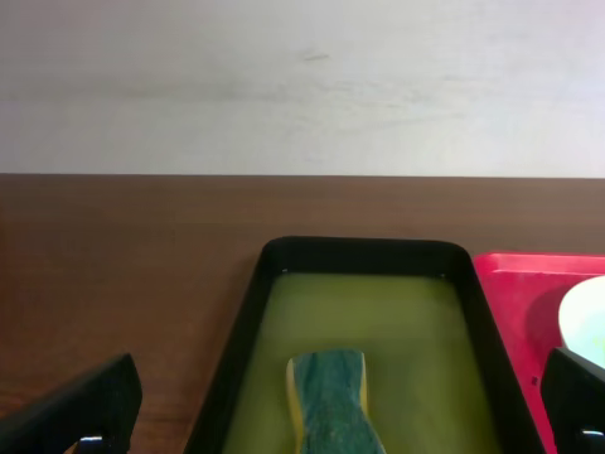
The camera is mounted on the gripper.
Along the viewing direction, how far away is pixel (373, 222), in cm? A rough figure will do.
around 50 centimeters
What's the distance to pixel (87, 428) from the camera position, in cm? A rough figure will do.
around 8 centimeters
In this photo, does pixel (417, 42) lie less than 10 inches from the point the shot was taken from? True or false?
false
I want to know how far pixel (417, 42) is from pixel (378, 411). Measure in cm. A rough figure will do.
around 47 centimeters
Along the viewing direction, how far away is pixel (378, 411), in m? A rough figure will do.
around 0.27 meters
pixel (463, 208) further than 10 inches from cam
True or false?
true
